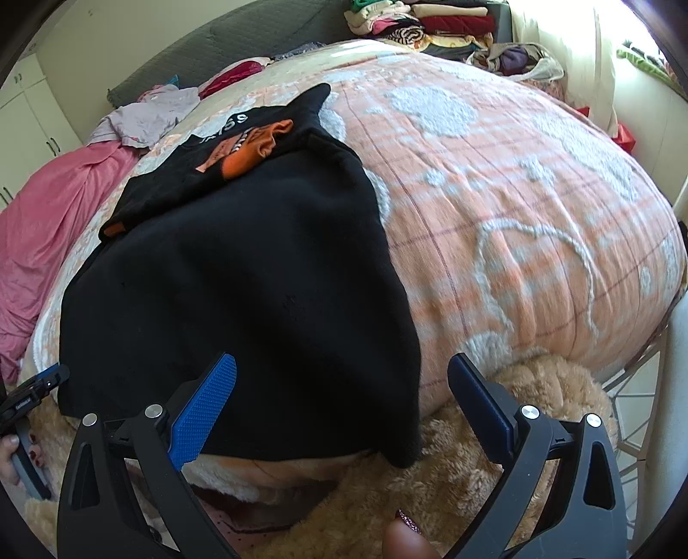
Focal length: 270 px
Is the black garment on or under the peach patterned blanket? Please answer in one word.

On

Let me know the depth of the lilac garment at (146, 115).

74.9 cm

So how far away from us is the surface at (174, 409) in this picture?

6.7 cm

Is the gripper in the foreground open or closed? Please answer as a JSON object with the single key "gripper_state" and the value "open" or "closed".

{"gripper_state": "open"}

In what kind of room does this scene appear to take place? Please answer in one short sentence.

The scene appears to take place in a bedroom.

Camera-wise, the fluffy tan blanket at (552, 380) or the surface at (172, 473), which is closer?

the surface at (172, 473)

